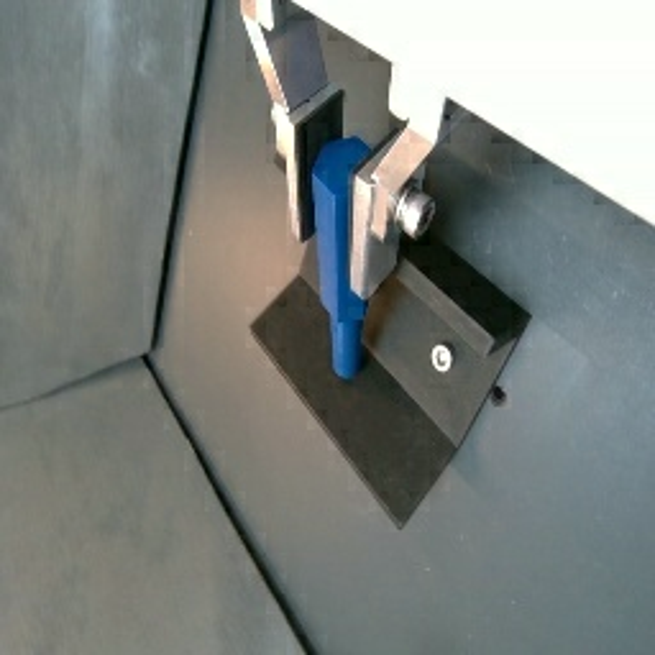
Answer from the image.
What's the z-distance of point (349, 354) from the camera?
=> Approx. 201 millimeters
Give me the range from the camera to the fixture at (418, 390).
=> Approx. 203 millimeters
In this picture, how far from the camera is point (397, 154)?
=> Approx. 105 millimeters
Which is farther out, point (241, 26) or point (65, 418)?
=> Point (65, 418)
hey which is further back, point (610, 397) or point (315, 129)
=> Point (610, 397)
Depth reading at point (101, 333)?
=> Approx. 387 millimeters
